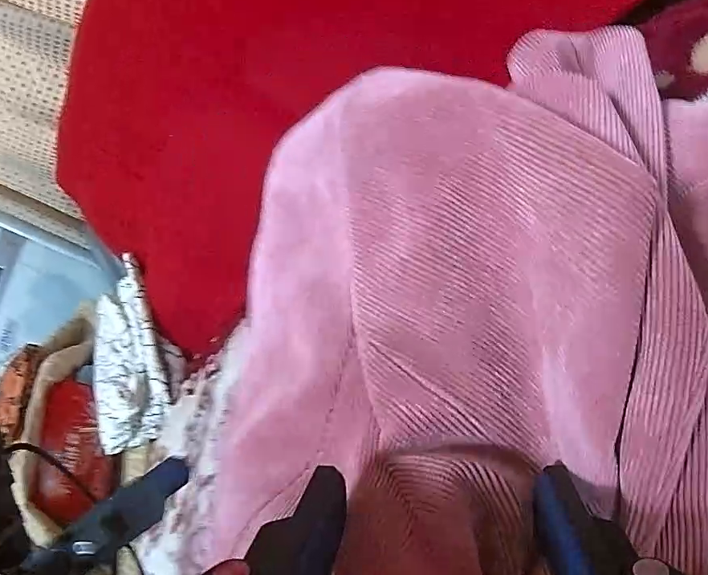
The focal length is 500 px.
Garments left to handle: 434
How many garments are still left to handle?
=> There are 434 garments left to handle.
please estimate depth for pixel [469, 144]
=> Depth: 13.9 centimetres.
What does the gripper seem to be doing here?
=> It seems to be handling a piece of clothing, perhaps to fold or move it.
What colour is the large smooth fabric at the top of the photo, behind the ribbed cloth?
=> Bright red
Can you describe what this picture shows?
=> A gripper with dark fingers is at a pink corduroy garment lying beside a large red piece of fabric, with assorted items off to the left.
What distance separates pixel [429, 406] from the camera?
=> Close to 12.4 centimetres.
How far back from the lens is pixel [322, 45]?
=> 39.3 centimetres, roughly.
